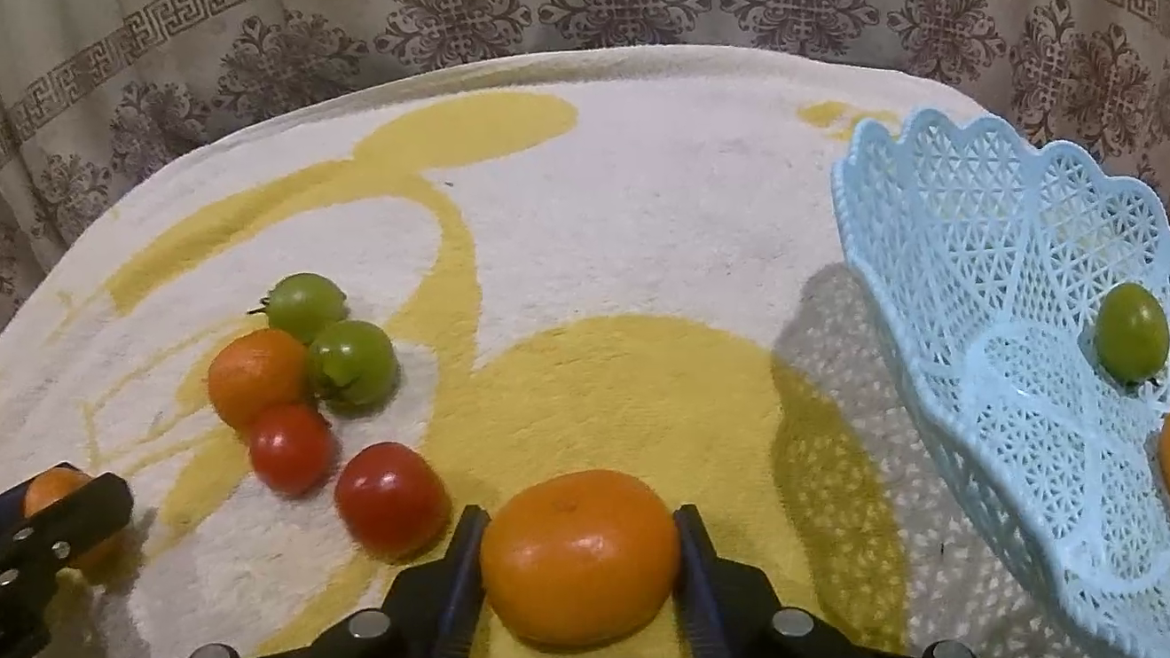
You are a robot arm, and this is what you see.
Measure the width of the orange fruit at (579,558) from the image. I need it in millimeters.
40 mm wide.

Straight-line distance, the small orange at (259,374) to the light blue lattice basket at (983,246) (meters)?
Looks like 0.252 m.

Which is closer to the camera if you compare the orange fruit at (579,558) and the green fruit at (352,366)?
The orange fruit is closest.

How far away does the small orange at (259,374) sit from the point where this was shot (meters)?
Roughly 0.151 m from the viewpoint.

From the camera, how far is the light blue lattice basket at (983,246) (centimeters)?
Depth: 15.3 cm.

